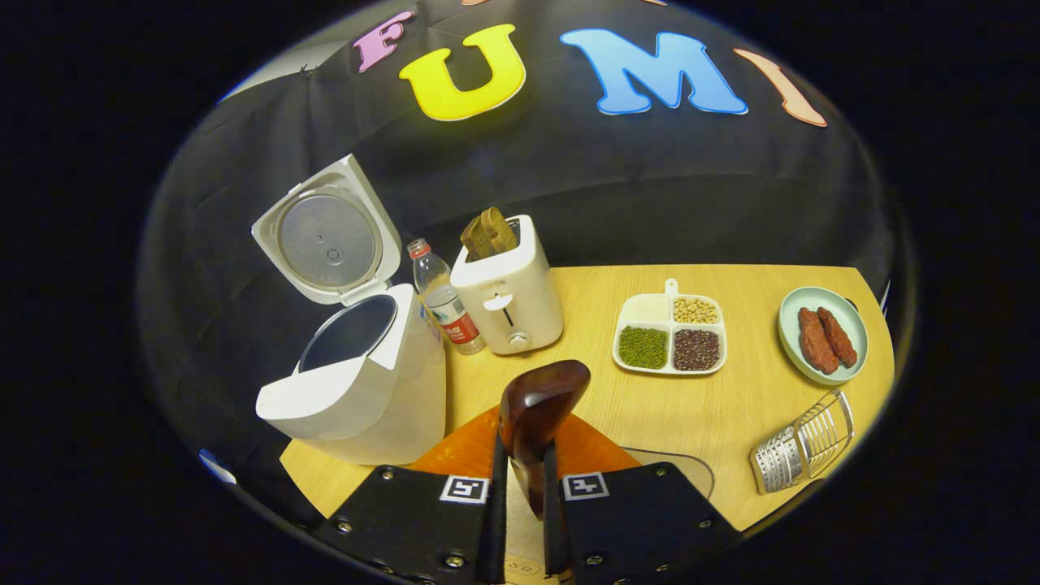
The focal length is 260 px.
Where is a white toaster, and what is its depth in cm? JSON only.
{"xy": [508, 292], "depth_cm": 32.8}
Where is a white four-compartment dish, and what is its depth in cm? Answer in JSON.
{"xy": [670, 333], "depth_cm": 32.1}
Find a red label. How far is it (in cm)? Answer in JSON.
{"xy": [461, 330], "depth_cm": 40.4}
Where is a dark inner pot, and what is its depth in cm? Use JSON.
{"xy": [349, 333], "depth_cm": 37.1}
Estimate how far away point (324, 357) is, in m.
0.328
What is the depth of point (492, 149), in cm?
49.6
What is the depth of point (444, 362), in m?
0.379
